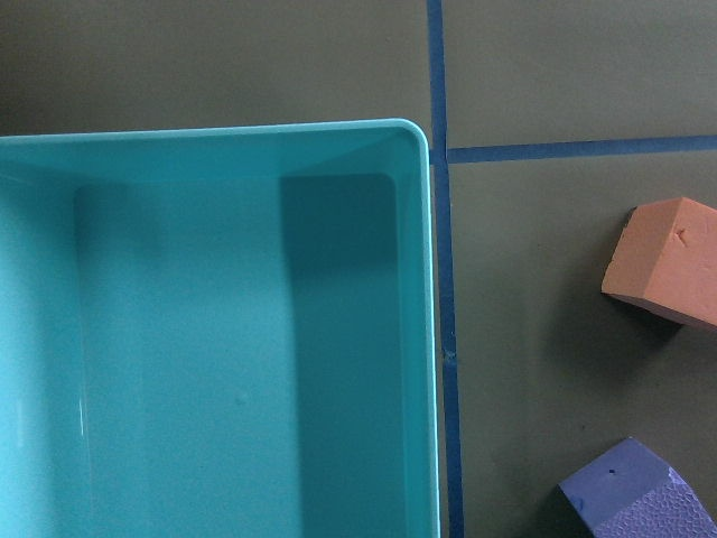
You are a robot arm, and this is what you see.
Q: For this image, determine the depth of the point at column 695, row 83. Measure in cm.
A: About 34.4 cm from the camera.
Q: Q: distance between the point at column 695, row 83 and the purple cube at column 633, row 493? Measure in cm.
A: Just about 26.6 cm.
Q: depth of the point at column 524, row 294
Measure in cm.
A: Looks like 35.4 cm.
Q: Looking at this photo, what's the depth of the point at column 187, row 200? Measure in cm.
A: The depth is 35.6 cm.
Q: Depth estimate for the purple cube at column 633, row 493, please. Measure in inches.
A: Looks like 12.1 in.
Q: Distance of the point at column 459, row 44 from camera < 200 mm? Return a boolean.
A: False
